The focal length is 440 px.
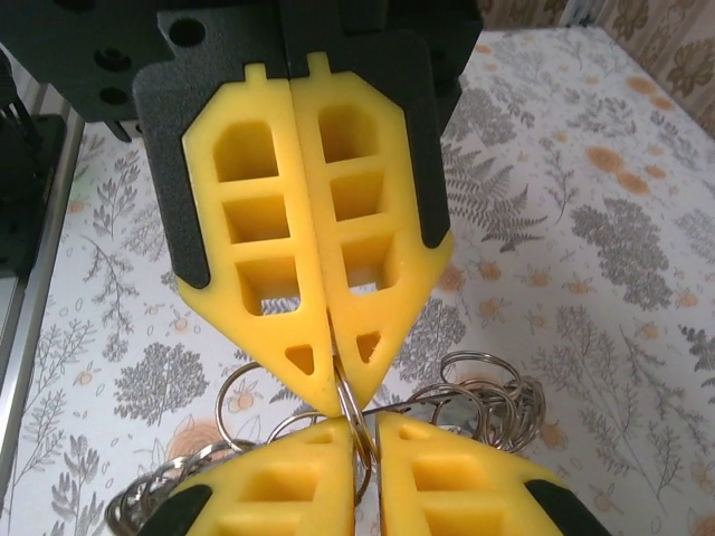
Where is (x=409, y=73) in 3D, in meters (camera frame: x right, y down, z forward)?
(0.009, -0.036, 0.080)

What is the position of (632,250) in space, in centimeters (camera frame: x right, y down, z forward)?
(25.6, -1.6, 40.7)

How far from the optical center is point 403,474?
0.066 m

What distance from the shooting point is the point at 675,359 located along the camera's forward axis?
345 millimetres

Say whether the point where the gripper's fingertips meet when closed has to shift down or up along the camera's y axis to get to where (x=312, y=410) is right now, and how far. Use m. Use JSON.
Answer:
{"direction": "down", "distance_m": 0.063}

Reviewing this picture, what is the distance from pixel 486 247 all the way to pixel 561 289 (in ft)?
0.240

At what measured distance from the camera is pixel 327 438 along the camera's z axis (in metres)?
0.080

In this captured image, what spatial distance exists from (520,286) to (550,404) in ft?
0.335

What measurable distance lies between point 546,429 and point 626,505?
2.50 inches

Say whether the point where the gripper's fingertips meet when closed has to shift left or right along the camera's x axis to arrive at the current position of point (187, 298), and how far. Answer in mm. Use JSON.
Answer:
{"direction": "left", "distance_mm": 32}

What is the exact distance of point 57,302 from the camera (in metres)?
0.338

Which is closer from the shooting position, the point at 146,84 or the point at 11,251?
the point at 146,84

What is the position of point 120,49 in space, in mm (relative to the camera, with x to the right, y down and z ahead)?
(-49, -44, 87)

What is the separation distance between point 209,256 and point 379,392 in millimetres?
257

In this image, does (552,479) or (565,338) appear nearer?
(552,479)

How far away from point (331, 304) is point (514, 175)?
1.378ft

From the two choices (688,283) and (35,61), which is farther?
(688,283)

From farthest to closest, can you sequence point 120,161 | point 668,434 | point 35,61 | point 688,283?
point 120,161 → point 688,283 → point 668,434 → point 35,61

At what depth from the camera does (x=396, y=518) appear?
56mm

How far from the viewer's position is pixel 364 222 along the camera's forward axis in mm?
82

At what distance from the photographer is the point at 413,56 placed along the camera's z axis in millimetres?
80

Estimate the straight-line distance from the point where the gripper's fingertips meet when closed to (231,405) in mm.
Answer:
235

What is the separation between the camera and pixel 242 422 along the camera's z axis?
0.970ft

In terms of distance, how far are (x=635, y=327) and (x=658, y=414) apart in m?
0.072

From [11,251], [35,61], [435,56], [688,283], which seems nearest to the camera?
[35,61]

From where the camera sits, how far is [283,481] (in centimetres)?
7.2

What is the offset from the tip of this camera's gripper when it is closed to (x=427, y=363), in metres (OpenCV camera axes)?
(0.049, 0.037, 0.236)
